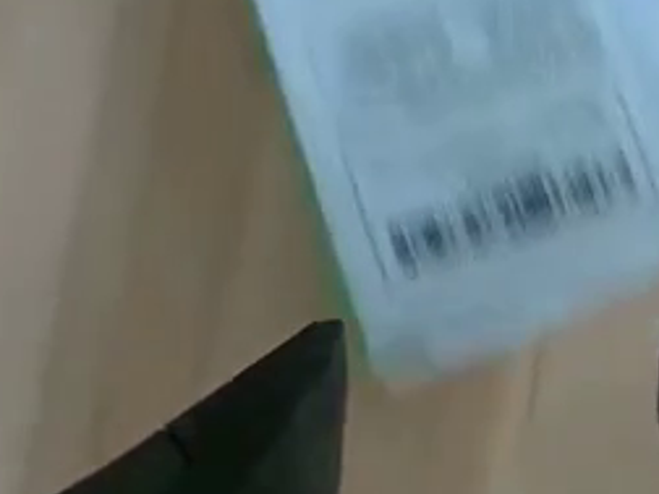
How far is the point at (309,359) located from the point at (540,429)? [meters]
~0.050 meters.

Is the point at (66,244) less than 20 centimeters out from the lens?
Yes.

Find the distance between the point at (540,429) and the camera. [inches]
~5.0 inches.

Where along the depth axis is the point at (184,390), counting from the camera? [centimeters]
~13.2 centimeters.

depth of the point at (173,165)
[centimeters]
~13.5 centimeters.

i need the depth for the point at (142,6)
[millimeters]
~137 millimeters.

